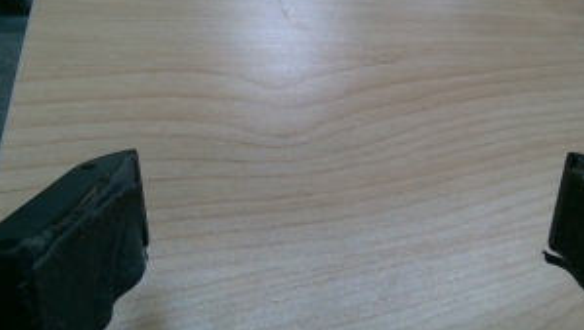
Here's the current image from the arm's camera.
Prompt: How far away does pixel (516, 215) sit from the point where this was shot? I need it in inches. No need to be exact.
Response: 6

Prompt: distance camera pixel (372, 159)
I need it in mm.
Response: 150

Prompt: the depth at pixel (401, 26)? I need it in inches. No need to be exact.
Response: 8

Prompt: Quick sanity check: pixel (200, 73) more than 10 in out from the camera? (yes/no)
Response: no

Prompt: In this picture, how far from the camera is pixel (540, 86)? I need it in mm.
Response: 193

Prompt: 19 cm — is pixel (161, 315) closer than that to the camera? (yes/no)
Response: yes

